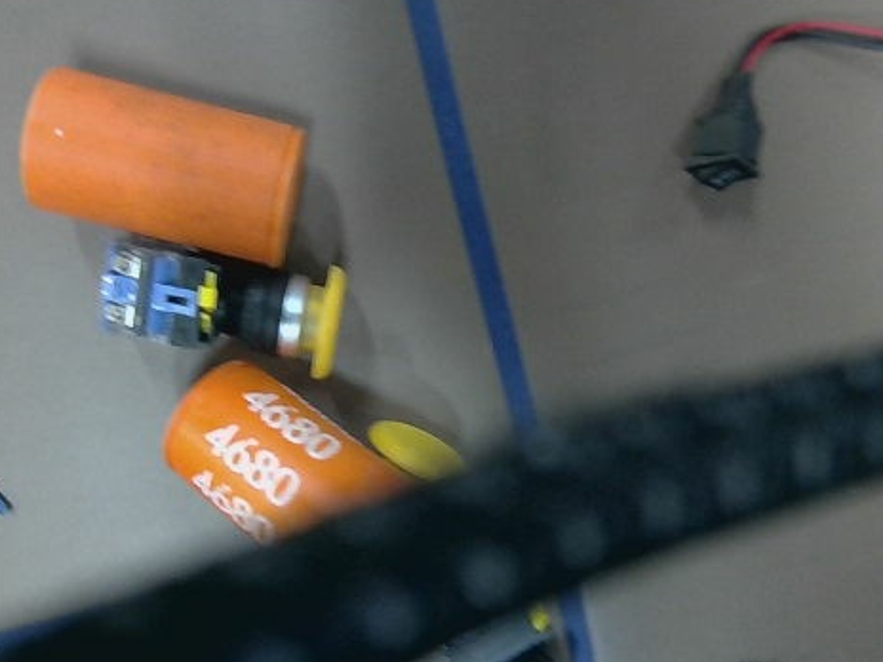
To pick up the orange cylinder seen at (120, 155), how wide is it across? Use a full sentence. The orange cylinder seen at (120, 155) measures 4.3cm across.
